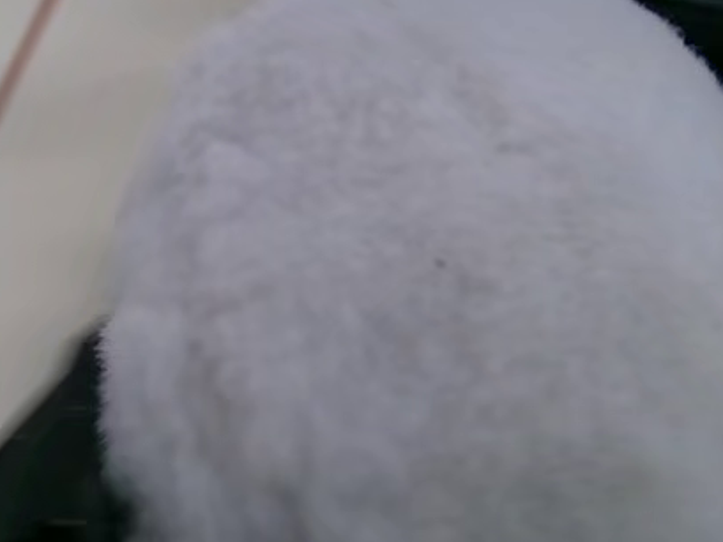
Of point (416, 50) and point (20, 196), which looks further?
point (20, 196)

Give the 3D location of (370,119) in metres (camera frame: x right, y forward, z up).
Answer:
(0.001, 0.061, 0.013)

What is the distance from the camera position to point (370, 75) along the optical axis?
6.2cm

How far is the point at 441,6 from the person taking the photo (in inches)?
2.57

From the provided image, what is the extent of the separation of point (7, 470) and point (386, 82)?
0.048 meters

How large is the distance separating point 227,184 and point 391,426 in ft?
0.083

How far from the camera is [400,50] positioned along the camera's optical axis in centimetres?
6.3

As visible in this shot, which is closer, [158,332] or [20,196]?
[158,332]

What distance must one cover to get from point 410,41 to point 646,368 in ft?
0.111

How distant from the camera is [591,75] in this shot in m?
0.063

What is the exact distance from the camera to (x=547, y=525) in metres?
0.054

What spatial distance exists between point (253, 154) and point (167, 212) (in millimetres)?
10

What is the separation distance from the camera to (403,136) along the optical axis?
0.060 m

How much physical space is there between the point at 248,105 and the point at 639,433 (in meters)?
0.043

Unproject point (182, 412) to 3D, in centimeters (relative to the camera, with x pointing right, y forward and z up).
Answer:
(-1.5, 5.7, -1.2)

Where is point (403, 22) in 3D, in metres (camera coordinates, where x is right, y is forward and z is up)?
(0.004, 0.065, 0.023)

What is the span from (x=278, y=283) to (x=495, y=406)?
20mm

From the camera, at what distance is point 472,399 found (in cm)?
5.5

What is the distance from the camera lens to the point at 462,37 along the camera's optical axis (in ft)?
0.208

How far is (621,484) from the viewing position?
0.054 meters
